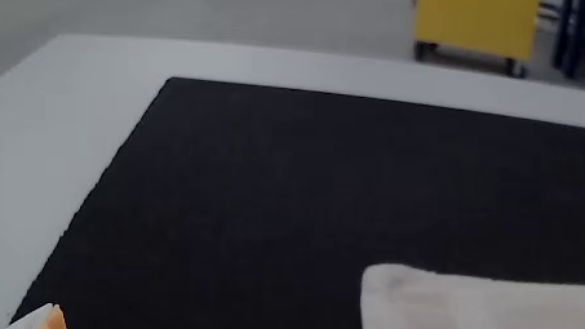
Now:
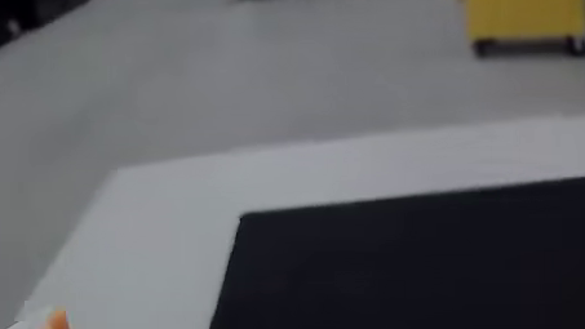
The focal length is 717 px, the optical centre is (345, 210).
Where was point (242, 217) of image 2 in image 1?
[168, 79]
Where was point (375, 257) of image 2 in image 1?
[288, 125]
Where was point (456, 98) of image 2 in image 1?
hidden
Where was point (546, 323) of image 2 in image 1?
[445, 202]
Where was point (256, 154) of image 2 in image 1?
[193, 42]
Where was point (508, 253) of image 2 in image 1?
[417, 148]
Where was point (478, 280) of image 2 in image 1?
[384, 160]
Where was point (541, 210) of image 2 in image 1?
[456, 127]
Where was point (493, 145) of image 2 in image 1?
[420, 79]
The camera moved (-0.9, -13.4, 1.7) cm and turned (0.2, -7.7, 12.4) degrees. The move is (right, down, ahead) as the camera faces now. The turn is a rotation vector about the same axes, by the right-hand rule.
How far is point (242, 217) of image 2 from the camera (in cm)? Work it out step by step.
Match in image 1: (168, 79)
Lens distortion: too large to triangulate
Depth by eye ≈ 88.4 cm
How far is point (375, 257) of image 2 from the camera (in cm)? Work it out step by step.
Match in image 1: (288, 125)
Lens distortion: small
With the camera's turn undone = (288, 125) rotated by (-0.2, 7.7, -12.4) degrees = (367, 132)
Shift in y = 132 − 257 = -125 px
Pixels from centre = 132 − 210 = -78 px
Depth = (focal length × move down − pixels from centre × move ahead) / shift = (717 × (-13.4) − (-78) × 1.7) / (-125) = (-9607.8 − (-132.6)) / (-125) = -9475.2 / (-125) = 75.8 cm
